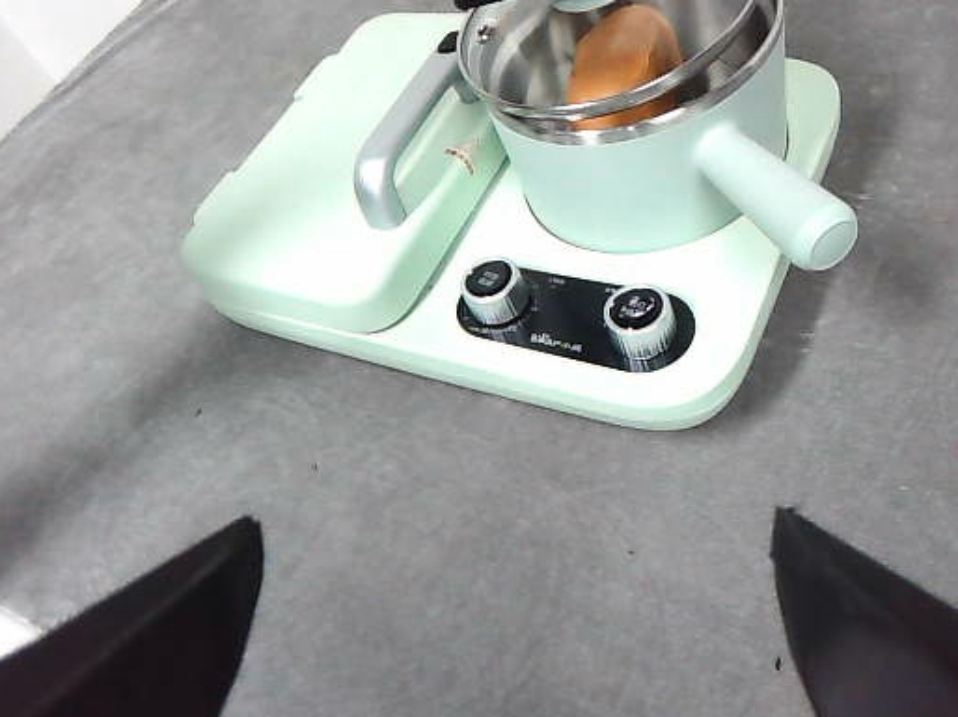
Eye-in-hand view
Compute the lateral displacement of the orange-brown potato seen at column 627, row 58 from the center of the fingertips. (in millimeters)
55 mm to the right

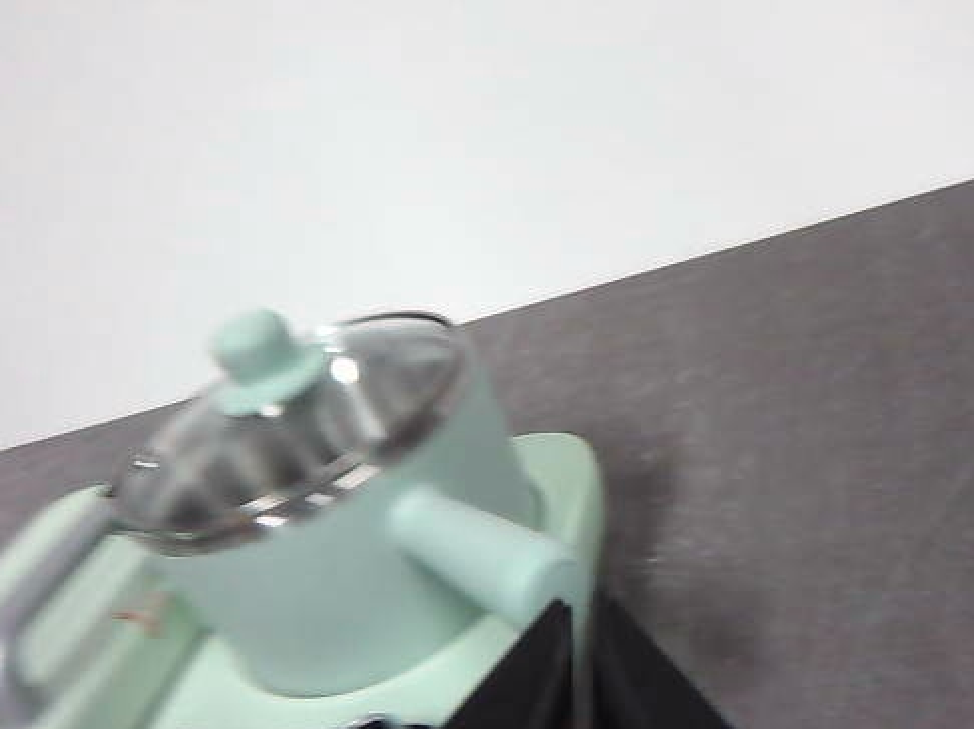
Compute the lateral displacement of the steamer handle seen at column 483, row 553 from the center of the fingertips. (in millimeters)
31 mm to the left

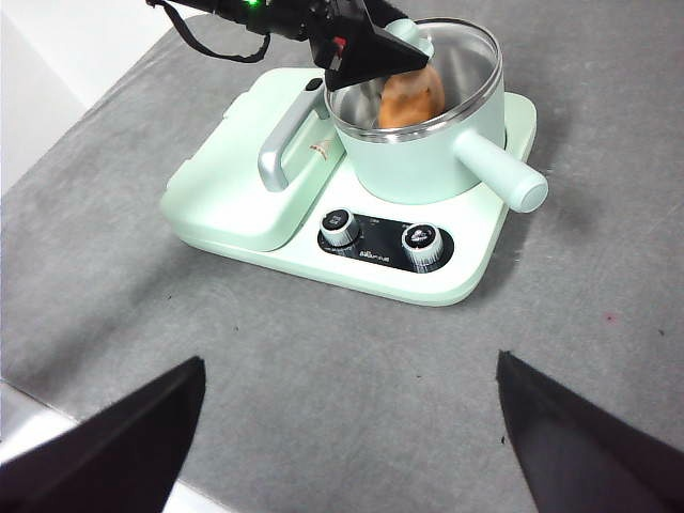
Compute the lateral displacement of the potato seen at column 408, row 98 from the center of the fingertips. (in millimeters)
51 mm to the right

